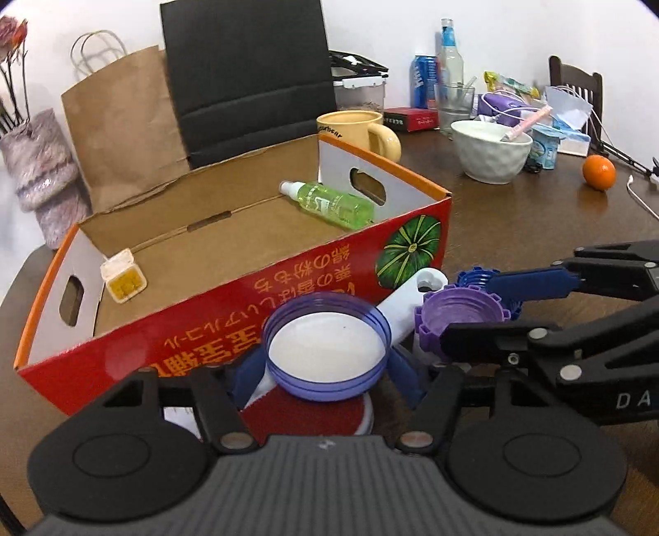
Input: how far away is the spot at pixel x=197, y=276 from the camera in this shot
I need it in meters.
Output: 0.277
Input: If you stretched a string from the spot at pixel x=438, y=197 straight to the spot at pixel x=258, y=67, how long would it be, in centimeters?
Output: 36.3
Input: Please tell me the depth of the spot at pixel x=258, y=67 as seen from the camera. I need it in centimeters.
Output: 38.2
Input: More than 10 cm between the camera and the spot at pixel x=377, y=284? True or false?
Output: true
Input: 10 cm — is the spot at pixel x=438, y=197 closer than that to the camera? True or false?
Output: false
